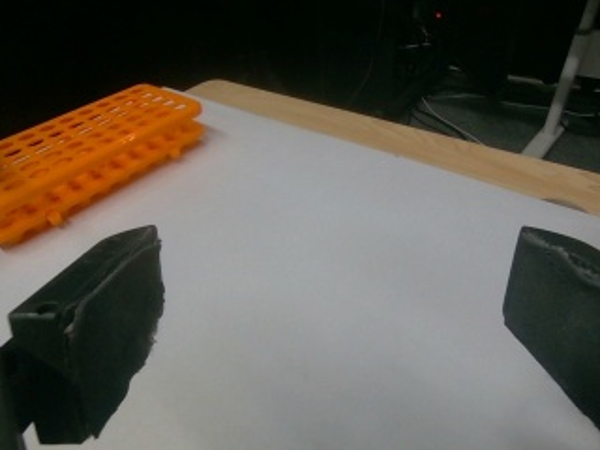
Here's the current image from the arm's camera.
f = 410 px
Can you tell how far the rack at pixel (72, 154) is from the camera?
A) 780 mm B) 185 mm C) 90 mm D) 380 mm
D) 380 mm
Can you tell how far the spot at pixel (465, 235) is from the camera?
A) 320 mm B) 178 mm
A) 320 mm
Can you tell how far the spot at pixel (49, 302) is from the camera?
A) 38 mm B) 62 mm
B) 62 mm
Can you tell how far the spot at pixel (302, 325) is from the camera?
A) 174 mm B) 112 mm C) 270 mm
C) 270 mm
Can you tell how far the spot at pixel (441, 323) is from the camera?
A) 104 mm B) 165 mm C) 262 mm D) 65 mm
C) 262 mm
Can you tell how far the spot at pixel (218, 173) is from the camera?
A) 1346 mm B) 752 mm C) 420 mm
C) 420 mm
